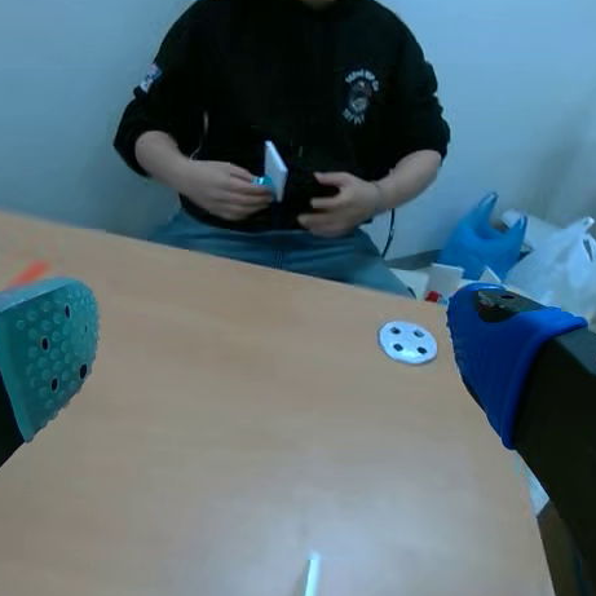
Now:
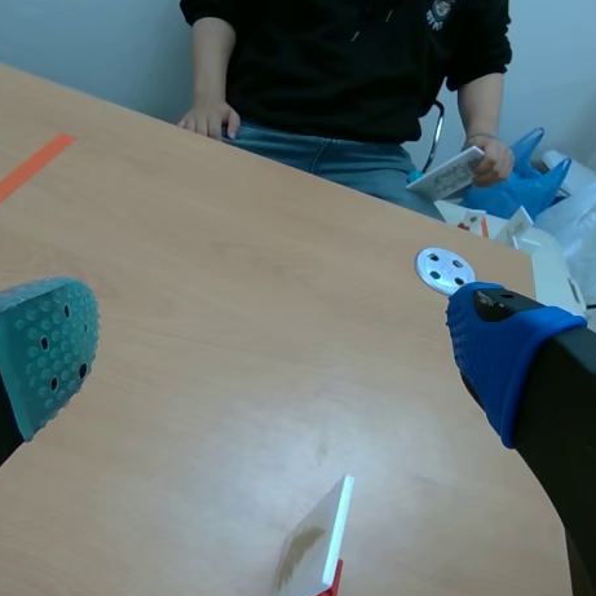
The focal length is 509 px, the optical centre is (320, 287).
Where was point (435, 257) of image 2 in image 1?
[396, 331]
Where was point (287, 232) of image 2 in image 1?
[250, 325]
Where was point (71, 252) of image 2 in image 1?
hidden
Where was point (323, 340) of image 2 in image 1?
[292, 424]
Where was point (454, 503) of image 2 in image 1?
[436, 571]
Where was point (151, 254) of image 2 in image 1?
[121, 363]
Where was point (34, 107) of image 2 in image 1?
[5, 241]
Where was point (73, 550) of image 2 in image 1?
out of view
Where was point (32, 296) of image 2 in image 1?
on the gripper
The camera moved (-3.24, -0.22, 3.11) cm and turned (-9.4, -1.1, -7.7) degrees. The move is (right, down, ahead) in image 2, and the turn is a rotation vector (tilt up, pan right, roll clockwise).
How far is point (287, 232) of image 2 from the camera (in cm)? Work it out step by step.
Same point in image 1: (250, 325)
Lens distortion: small
Corrected for the turn = (250, 325) rotated by (9.4, 1.1, 7.7) degrees = (261, 232)
Shift in x = 261 − 287 = -26 px
Pixels from centre = 261 − 320 = -59 px
Depth = (focal length × move right − pixels from centre × move ahead) / shift = (509 × (-3.24) − (-59) × 3.11) / (-26) = (-1649.16 − (-183.49)) / (-26) = -1465.67 / (-26) = 56.4 cm
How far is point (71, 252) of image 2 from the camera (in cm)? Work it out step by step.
Same point in image 1: hidden, so can't triangulate
Depth ≈ 46.7 cm
